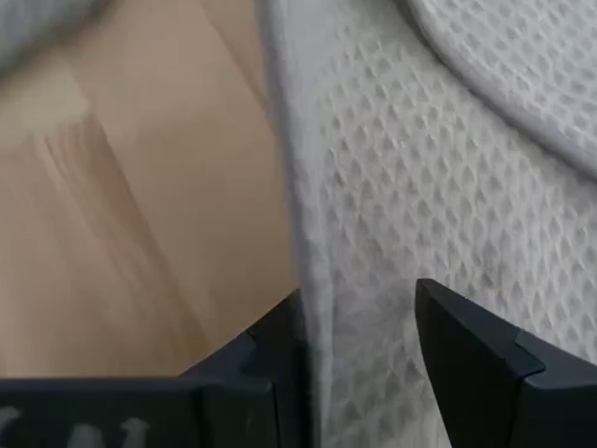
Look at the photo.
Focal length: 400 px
Q1. Could you estimate how far the spot at pixel [486, 174] is from the camera? Answer in a sentence.
A1. Along the camera's viewing axis, the spot at pixel [486, 174] is 11.9 centimetres out.

Q2. How far is the spot at pixel [367, 181] away from the spot at pixel [358, 380]? Answer in a sentence.
A2. The vector from the spot at pixel [367, 181] to the spot at pixel [358, 380] has a length of 5.3 centimetres.

Q3. Checking: how far is the spot at pixel [486, 174] from the spot at pixel [274, 125]? Reply in plain English.
A3. Straight-line distance, the spot at pixel [486, 174] to the spot at pixel [274, 125]: 6.6 centimetres.

Q4. So how far away from us is the spot at pixel [586, 316] in this picture? Answer in a sentence.
A4. In camera coordinates, the spot at pixel [586, 316] has a depth of 11.4 centimetres.

Q5. How much distance separates the camera from the spot at pixel [367, 181]? Answer in a sentence.
A5. The z-distance from the camera to the spot at pixel [367, 181] is 11.3 centimetres.

Q6. depth of the spot at pixel [358, 380]
Answer in a sentence.
A6. The distance from the camera to the spot at pixel [358, 380] is 10.1 centimetres.

Q7. Give the depth of the spot at pixel [476, 81] relative to the camera. Answer in a sentence.
A7. In this image, the depth of the spot at pixel [476, 81] is roughly 12.5 centimetres.

